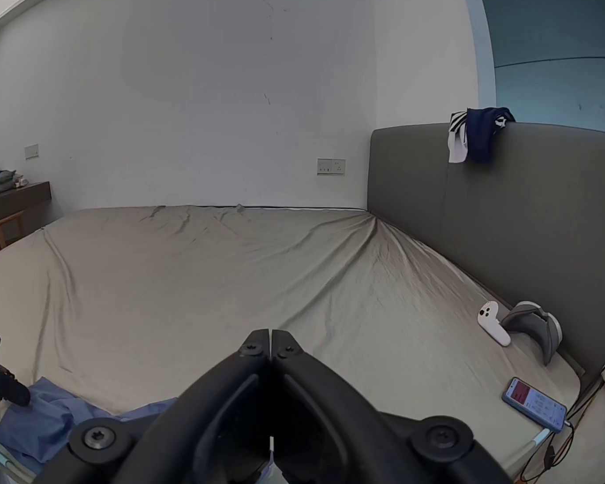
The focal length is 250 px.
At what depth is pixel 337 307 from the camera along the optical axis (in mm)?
592

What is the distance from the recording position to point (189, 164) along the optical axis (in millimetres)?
1326

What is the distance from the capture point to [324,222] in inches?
48.52

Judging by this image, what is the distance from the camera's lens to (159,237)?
3.013 ft

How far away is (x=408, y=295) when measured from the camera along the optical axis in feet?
2.123

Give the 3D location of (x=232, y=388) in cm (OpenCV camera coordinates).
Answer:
(-2.1, 4.6, 6.8)

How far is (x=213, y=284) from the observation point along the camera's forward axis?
64.8 cm

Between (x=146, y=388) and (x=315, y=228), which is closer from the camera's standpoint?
(x=146, y=388)

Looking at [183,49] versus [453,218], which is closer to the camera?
[453,218]

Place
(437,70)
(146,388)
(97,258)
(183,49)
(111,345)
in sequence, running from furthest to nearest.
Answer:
(183,49) > (437,70) > (97,258) > (111,345) > (146,388)

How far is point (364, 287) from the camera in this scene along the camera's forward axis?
26.97 inches

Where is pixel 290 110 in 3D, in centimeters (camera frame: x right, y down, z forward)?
(-5.3, -76.1, 132.3)

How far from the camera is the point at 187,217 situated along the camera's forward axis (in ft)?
3.910

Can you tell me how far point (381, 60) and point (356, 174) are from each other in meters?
0.758

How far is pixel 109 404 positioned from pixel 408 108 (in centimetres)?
150.7

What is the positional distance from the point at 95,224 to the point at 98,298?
78.8 centimetres

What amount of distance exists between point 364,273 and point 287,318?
0.313 metres

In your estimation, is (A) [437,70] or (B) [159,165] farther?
(B) [159,165]

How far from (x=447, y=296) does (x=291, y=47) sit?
1.473 metres

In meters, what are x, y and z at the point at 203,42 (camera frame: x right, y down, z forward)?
(-0.542, -1.168, 1.062)

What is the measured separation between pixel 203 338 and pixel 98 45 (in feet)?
6.127

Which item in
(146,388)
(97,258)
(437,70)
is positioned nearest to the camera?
(146,388)

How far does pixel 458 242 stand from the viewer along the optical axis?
0.773 meters
